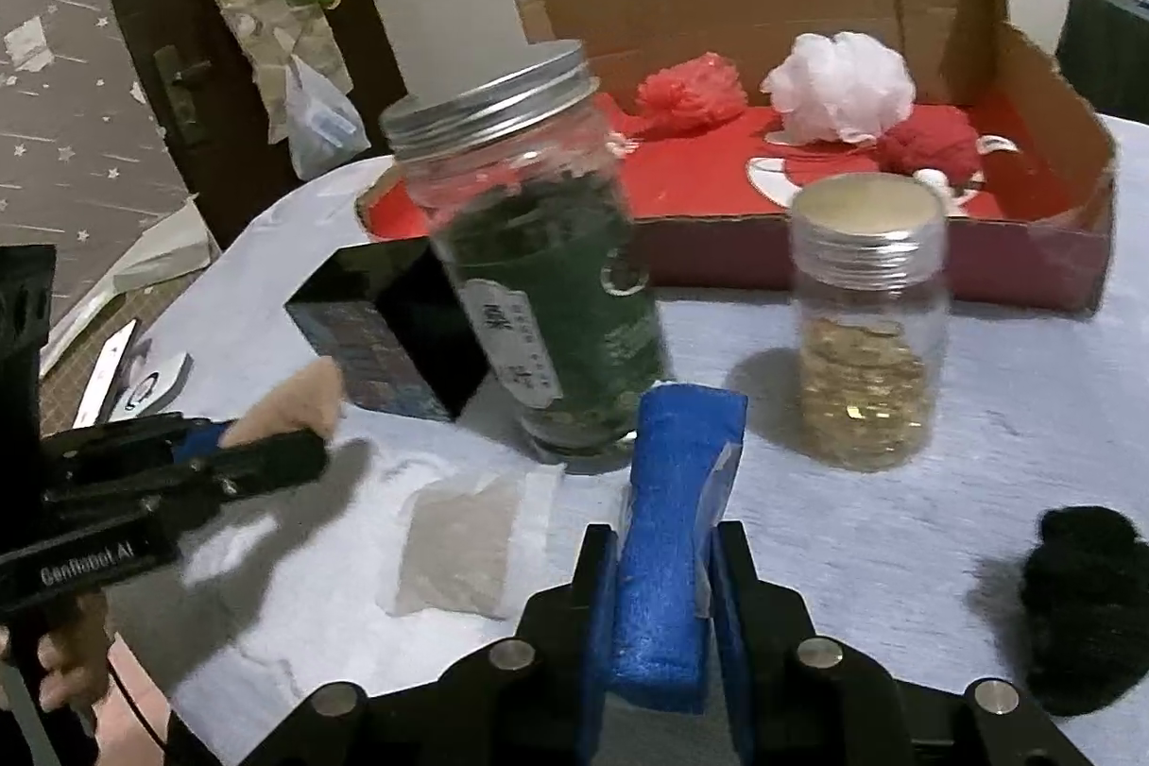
Scanning the photo from the right edge inward, does the red plush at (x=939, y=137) show up earlier than the jar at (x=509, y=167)? Return JSON.
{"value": "yes"}

Would the red plush need a longer hook than the jar to pull it in to the camera? Return JSON.
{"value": "yes"}

Suppose the red plush stays put and the jar gets nudged toward it. Seen from the camera, does the jar slide left or right? Return JSON.
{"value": "right"}

Pulled directly away from the camera, would the jar lead the way ahead of the red plush? Return JSON.
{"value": "no"}

